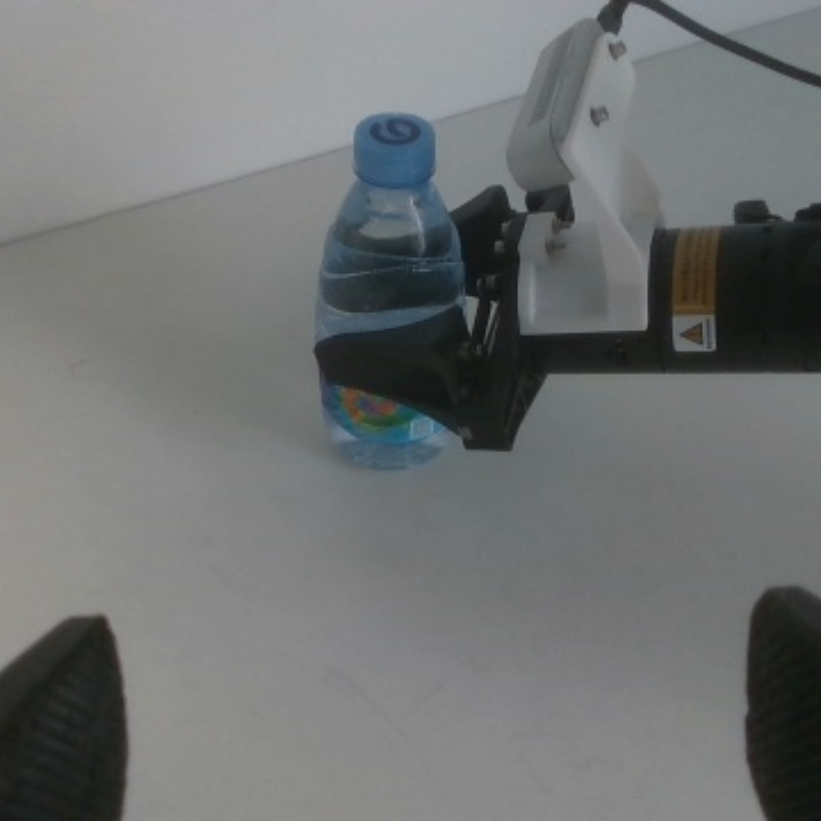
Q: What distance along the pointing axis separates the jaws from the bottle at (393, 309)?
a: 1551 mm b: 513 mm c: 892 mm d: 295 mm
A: d
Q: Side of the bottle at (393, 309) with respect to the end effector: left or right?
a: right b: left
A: b
